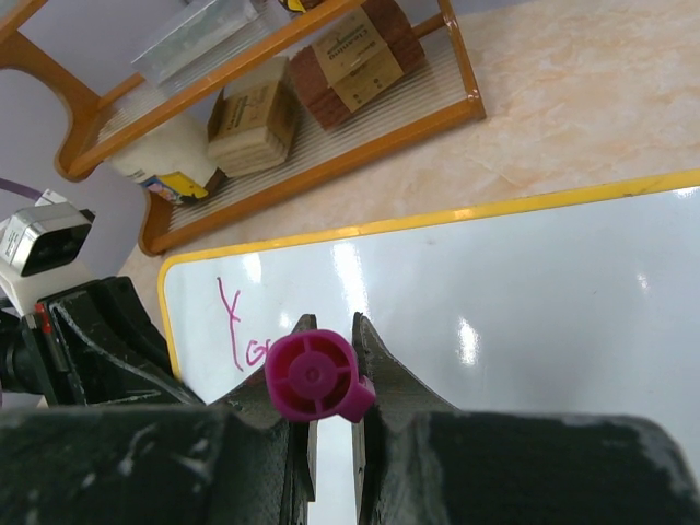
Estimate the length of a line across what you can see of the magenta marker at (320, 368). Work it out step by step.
Actual span ≈ 1.4 cm
Edge pixels: (320, 330), (320, 418)
Span in the image = 418 − 330 = 88 px
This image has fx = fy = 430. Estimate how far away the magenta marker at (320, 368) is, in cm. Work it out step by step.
Distance = focal length × actual span ÷ span in the image = 430 × 1.4 ÷ 88 = 6.8 cm
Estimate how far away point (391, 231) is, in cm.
19.5
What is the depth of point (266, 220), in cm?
54.5
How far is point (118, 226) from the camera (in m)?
0.70
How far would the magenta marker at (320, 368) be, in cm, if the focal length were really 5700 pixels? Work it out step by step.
Distance = focal length × actual span ÷ span in the image = 5700 × 1.4 ÷ 88 = 90.7 cm
